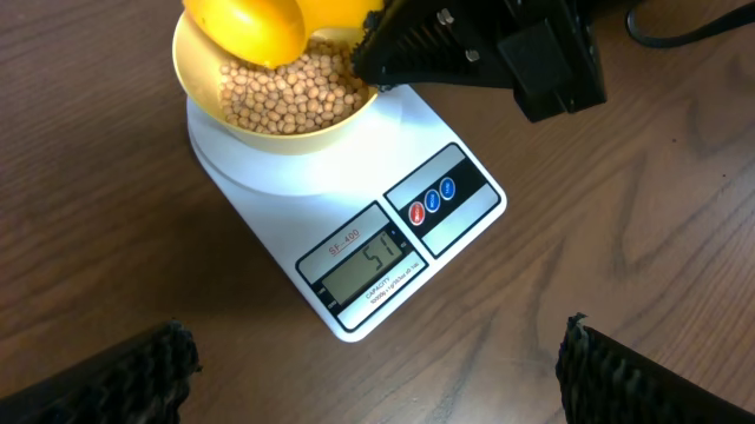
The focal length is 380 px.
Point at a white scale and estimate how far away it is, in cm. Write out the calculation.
Pixel: (362, 211)
Edges: (257, 235), (420, 99)
Apparent size = √((420 − 257)² + (235 − 99)²) = 212 px
True size ≈ 15.0 cm
Depth = focal length × true size ÷ apparent size = 380 × 15.0 ÷ 212 = 26.9 cm
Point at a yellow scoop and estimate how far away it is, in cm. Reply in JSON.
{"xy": [261, 28], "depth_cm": 21.0}
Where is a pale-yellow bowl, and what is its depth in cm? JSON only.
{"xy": [201, 57], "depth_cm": 22.5}
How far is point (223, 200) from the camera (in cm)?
26.4
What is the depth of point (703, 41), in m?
0.365
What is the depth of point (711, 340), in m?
0.269
